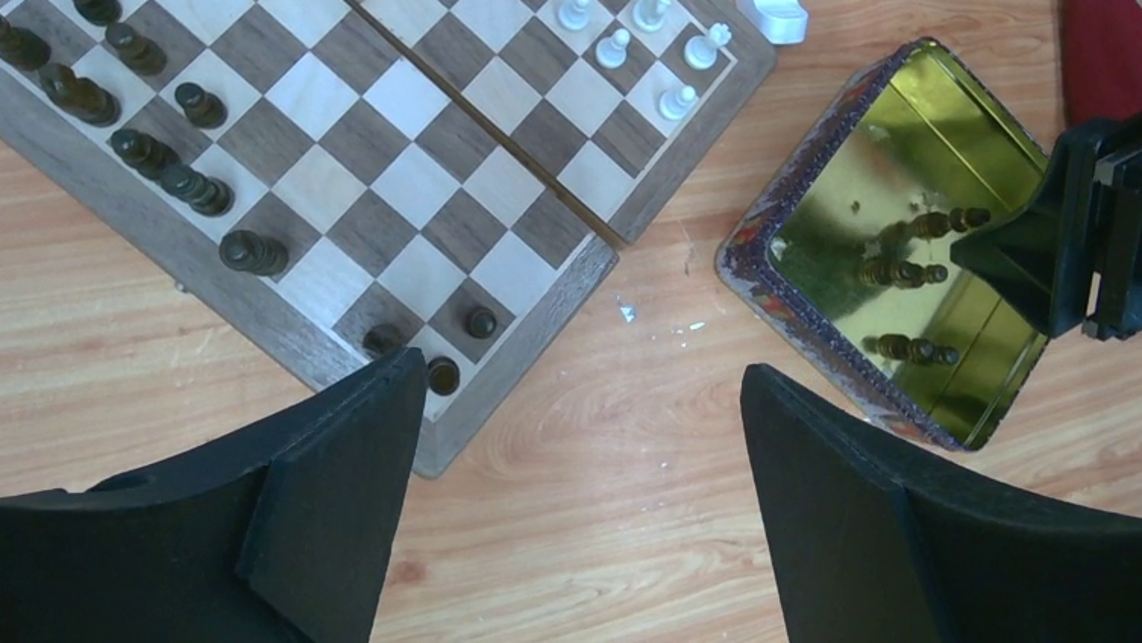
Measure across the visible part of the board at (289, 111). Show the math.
True size ≈ 14.3 cm
Edges: (164, 267), (364, 20)
Apparent size = √((364 − 164)² + (267 − 20)²) = 318 px
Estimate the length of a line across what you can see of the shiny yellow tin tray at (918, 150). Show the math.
True size ≈ 18.0 cm
Edges: (819, 366), (1033, 140)
Apparent size = √((1033 − 819)² + (366 − 140)²) = 311 px
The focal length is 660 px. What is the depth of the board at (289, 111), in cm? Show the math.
Depth = focal length × true size / apparent size = 660 × 14.3 / 318 = 29.7 cm
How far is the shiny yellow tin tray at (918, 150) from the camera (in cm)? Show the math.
Depth = focal length × true size / apparent size = 660 × 18.0 / 311 = 38.2 cm
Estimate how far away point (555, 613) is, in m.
0.34
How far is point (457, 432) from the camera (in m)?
0.31
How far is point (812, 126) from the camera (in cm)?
39.4
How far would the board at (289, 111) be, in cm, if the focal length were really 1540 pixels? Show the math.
Depth = focal length × true size / apparent size = 1540 × 14.3 / 318 = 69.3 cm
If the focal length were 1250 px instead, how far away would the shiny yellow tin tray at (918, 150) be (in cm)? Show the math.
Depth = focal length × true size / apparent size = 1250 × 18.0 / 311 = 72.3 cm
